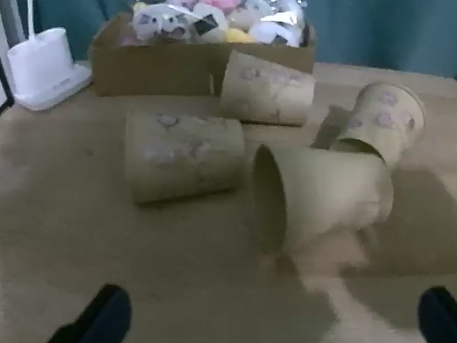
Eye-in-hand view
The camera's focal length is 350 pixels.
> Suppose the white desk lamp and the plain brown paper cup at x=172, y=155 traded spots. Would the white desk lamp then be farther from the camera than the plain brown paper cup?
no
> Which direction word would guide someone correctly about where the white desk lamp is relative to the plain brown paper cup, right or left?
left
> Consider two statements: the plain brown paper cup is to the right of the white desk lamp, and the plain brown paper cup is to the left of the white desk lamp. Which statement fails, the first claim or the second claim?
the second claim
> Suppose a sound pulse were emitted from the camera. Which would it hit sooner, the plain brown paper cup or the white desk lamp?
the plain brown paper cup
